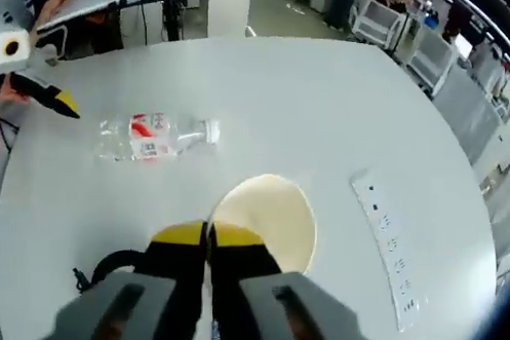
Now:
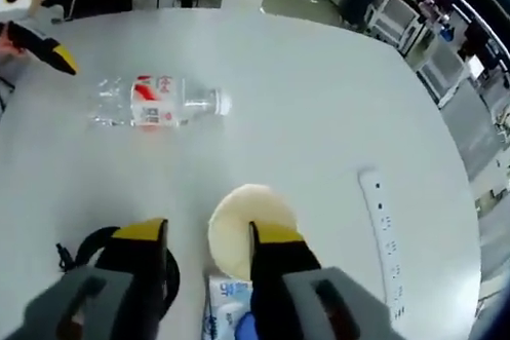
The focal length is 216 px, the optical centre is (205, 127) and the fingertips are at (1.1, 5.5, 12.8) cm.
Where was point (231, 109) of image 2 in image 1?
[220, 137]
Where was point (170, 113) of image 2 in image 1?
[166, 146]
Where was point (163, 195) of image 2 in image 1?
[168, 217]
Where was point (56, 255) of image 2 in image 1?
[74, 278]
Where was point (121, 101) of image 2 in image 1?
[121, 138]
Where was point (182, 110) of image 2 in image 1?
[176, 142]
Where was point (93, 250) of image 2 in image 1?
[109, 270]
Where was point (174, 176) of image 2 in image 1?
[176, 200]
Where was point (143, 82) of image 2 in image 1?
[139, 121]
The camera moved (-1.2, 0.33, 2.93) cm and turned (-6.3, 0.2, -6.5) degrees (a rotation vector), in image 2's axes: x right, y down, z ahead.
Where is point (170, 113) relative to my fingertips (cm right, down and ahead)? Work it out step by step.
In image 1: (166, 146)
Lens distortion: small
Corrected for the turn = (166, 146) rotated by (6.3, -0.2, 6.5) degrees = (165, 118)
Disparity in x = 165 − 170 = -5 px, too small to triangulate
Estimated depth ≈ 24.2 cm
Right of the camera = (x − centre x) × depth ÷ focal length = (170 − 205) × 24.2 ÷ 216 = -3.9 cm
Down from the camera = (y − centre y) × depth ÷ focal length = (113 − 127) × 24.2 ÷ 216 = -1.6 cm
Offset = (right, down, depth) − fingertips = (-3.9, -1.6, 24.2) − (1.1, 5.5, 12.8) = (-5.0, -7.1, 11.4) cm
Would closing now pinch that exact spot? no
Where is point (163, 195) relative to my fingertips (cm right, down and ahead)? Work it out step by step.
In image 1: (168, 217)
Lens distortion: small
Corrected for the turn = (168, 217) rotated by (6.3, -0.2, 6.5) degrees = (160, 186)
Disparity in y = 186 − 195 = -9 px, too small to triangulate
Estimated depth ≈ 22.4 cm
Right of the camera ≈ -4.6 cm
Down from the camera ≈ 7.5 cm
Offset = (right, down, depth) − fingertips = (-4.6, 7.5, 22.4) − (1.1, 5.5, 12.8) = (-5.7, 2.0, 9.6) cm
Would closing now pinch that exact spot? no
